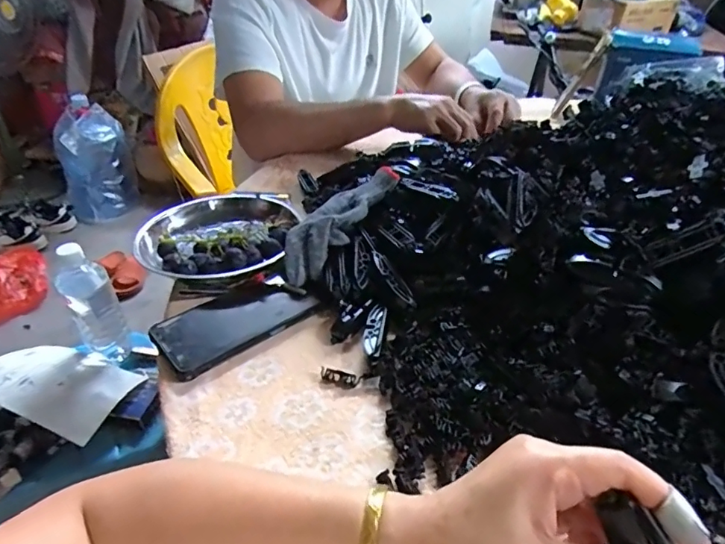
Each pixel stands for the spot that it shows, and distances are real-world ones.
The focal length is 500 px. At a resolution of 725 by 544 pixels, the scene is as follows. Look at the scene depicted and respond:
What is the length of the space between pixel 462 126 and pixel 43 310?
1.655 m

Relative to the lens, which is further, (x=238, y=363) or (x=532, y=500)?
(x=238, y=363)

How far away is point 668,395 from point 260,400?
1.024ft

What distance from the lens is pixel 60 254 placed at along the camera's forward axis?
27.89 inches

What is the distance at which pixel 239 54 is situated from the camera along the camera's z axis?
897 mm

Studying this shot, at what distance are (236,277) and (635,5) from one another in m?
2.072

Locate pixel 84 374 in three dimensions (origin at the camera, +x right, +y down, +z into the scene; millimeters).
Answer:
(-414, 152, 740)

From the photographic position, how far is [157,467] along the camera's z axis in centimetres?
30.1

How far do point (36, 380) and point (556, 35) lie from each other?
77.98 inches

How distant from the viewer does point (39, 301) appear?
1.754 meters

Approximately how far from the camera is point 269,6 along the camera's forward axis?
90.7 cm

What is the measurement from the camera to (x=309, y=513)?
0.841 feet

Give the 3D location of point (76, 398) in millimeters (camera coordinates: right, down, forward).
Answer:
(-403, 178, 700)

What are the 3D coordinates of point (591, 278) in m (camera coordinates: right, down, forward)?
(0.192, 0.006, 0.426)

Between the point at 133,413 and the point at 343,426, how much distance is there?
1.548 ft

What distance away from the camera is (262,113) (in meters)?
0.842

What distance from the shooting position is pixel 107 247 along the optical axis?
2080 mm

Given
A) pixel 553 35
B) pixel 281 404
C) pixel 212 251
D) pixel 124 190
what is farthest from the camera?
pixel 124 190

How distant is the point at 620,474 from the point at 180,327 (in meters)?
0.383

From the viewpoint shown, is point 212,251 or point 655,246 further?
point 212,251

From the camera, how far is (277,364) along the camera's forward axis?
45.0 centimetres

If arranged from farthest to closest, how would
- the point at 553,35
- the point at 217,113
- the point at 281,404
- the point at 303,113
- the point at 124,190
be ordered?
1. the point at 124,190
2. the point at 553,35
3. the point at 217,113
4. the point at 303,113
5. the point at 281,404

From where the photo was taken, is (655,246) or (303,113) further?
(303,113)
